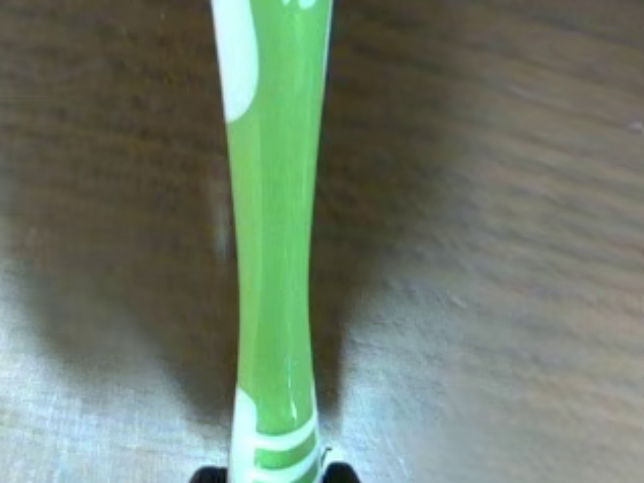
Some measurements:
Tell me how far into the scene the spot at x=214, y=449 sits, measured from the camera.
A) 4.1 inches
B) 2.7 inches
A
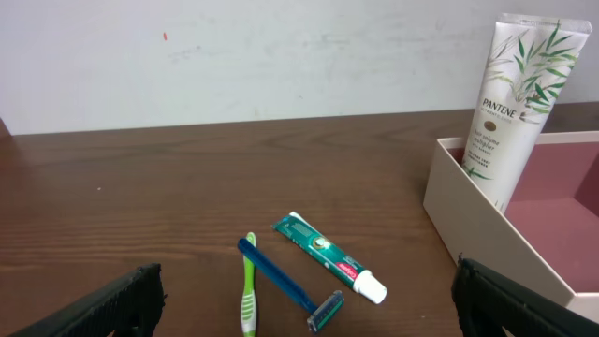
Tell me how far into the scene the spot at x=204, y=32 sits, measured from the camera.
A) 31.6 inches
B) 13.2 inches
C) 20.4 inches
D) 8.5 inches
C
